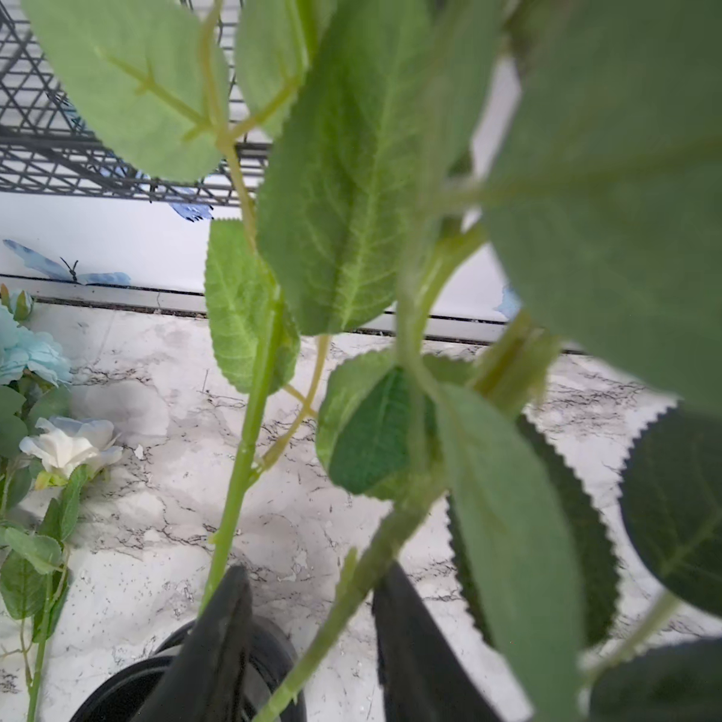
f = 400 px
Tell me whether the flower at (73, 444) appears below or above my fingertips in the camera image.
Above
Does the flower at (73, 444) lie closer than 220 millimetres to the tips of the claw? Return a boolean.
False
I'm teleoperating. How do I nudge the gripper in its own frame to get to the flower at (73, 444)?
Left: 195 millimetres, down: 124 millimetres and forward: 209 millimetres
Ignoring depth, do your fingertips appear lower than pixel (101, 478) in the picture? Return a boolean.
True
